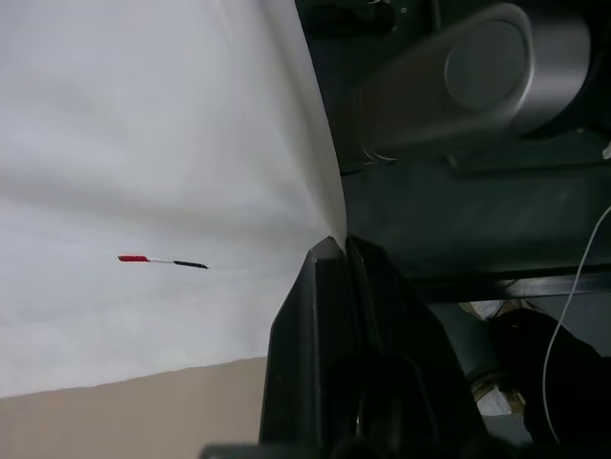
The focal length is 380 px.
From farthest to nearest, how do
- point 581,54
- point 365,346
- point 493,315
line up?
1. point 493,315
2. point 581,54
3. point 365,346

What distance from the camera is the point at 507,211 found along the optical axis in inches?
33.44

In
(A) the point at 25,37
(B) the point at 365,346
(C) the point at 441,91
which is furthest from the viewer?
(C) the point at 441,91

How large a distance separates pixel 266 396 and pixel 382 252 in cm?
3.9

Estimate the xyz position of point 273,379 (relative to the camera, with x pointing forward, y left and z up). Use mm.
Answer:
(64, 5, -25)

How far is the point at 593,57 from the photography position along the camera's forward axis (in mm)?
231

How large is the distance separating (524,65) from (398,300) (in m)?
0.222

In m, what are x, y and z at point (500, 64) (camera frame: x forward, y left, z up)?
(0.235, -0.123, 0.104)

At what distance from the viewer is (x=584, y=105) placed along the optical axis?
24.6 centimetres

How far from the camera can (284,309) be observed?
0.261 ft

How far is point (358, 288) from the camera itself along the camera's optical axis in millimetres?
73

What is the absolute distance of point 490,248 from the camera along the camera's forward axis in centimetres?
86.3

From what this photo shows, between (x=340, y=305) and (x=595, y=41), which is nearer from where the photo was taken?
(x=340, y=305)

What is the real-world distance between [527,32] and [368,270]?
0.226 metres

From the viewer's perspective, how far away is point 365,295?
0.070 m

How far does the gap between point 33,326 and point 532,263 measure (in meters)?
0.941

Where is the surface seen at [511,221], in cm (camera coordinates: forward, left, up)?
(85.2, -46.7, 2.1)

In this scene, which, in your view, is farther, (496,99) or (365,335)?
(496,99)

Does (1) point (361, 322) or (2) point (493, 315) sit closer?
(1) point (361, 322)

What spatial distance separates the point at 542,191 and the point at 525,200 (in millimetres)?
40

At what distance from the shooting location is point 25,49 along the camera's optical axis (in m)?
0.140

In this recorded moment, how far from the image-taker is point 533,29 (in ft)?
0.720

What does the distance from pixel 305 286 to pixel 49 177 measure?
13.5 centimetres
